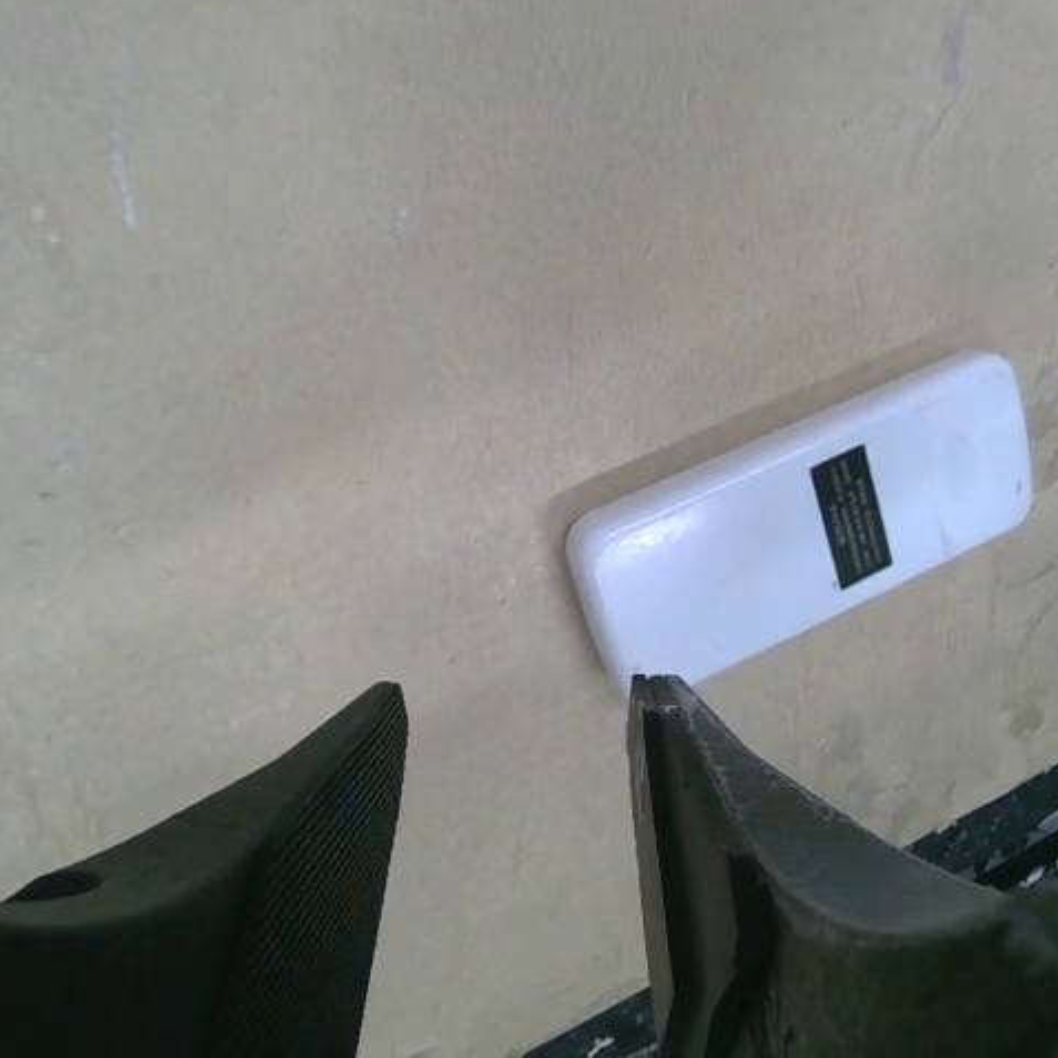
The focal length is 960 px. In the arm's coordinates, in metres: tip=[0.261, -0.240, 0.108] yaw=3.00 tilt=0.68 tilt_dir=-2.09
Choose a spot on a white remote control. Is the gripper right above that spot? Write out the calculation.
White remote control: at (817, 515)
Going straight down, the gripper lands at: (432, 549)
Gap right in the picture ≈ 0.097 m
Gap up in the picture ≈ 0.007 m
Picture right, in the arm's axes = (cos(yaw), sin(yaw)) = (cos(3.00), sin(3.00)) = (-0.990, 0.141)
Picture up, in the arm's axes = (-sin(yaw), cos(yaw)) = (-0.141, -0.990)
Move = gap right · picture right + gap up · picture up = 0.097 · (-0.990, 0.141) + 0.007 · (-0.141, -0.990) = (-0.097, 0.007) m
Target = tip + move = (0.261, -0.240) + (-0.097, 0.007) = (0.164, -0.233) m
Length of the move = √((-0.097)² + 0.007²) = 0.097 m
Lined up (within 0.02 m)? 0.097 ≥ 0.02, so no
